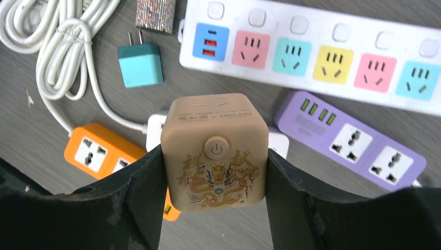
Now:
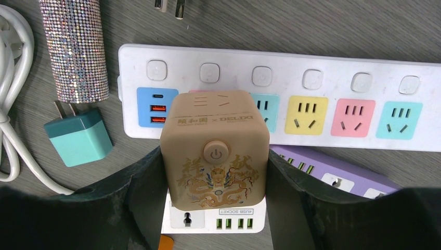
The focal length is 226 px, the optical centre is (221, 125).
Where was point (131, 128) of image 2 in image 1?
[185, 57]
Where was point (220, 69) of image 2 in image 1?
[265, 15]
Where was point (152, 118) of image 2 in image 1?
[203, 51]
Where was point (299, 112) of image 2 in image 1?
[327, 60]
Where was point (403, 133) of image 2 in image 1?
[422, 93]
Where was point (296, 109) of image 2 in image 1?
[324, 57]
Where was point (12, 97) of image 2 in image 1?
[99, 24]
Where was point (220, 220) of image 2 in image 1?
hidden
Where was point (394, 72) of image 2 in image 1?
[415, 34]
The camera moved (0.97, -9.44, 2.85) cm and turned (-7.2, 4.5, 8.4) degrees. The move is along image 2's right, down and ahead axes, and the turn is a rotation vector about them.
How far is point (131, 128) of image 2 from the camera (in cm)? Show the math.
Match in image 1: (185, 57)
Lens distortion: small
Without the rotation = (185, 57) rotated by (7.2, -4.5, -8.4) degrees = (152, 31)
Shift in y = 31 - 128 = -97 px
Pixels from centre = 31 - 125 = -94 px
Depth = (focal length * move down - pixels from centre * move ahead) / shift = (226 * (-9.44) - (-94) * 2.85) / (-97) = (-2133.44 - (-267.9)) / (-97) = -1865.54 / (-97) = 19.2 cm
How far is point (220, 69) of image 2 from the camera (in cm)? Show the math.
Match in image 1: (265, 15)
Lens distortion: small
Without the rotation = (265, 15) rotated by (7.2, -4.5, -8.4) degrees = (230, -26)
Shift in y = -26 - 69 = -95 px
Pixels from centre = -26 - 125 = -151 px
Depth = (focal length * move down - pixels from centre * move ahead) / shift = (226 * (-9.44) - (-151) * 2.85) / (-95) = (-2133.44 - (-430.35)) / (-95) = -1703.09 / (-95) = 17.9 cm
